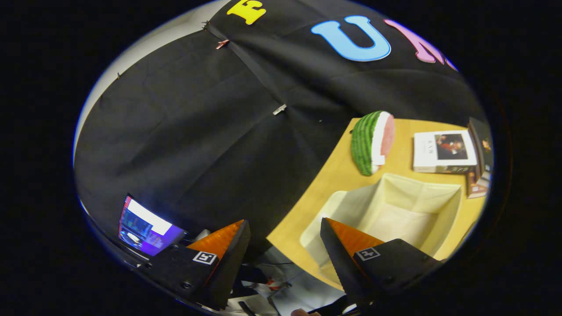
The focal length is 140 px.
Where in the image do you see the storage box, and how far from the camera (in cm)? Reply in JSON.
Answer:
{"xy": [390, 210], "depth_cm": 31.2}

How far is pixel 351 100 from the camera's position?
2.196 feet

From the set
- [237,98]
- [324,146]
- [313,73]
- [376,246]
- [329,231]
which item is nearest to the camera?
[376,246]

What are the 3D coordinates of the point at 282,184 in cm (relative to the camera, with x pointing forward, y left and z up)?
(101.8, 2.0, -17.4)

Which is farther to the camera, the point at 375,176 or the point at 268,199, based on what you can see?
the point at 268,199

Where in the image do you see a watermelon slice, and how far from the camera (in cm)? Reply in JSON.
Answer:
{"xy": [372, 142], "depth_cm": 40.9}

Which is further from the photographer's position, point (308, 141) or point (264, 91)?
point (308, 141)

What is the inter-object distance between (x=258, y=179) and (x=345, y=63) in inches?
36.51

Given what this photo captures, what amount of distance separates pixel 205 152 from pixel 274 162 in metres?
0.452

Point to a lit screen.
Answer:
(147, 228)

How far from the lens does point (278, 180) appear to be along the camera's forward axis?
0.992 metres

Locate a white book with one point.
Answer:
[443, 151]

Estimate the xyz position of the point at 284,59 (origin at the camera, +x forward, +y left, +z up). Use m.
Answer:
(0.622, 0.004, 0.688)

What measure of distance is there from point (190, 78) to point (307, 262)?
3.675 feet

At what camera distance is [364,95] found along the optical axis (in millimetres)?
595

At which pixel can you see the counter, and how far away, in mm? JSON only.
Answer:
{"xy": [316, 193], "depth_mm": 568}

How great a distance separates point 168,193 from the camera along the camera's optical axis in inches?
23.53

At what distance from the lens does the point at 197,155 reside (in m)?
0.682

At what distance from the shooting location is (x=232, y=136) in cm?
77.8

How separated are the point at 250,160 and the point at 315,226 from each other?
1.934 ft

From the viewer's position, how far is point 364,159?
0.439m

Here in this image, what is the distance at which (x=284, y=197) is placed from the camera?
1.049m
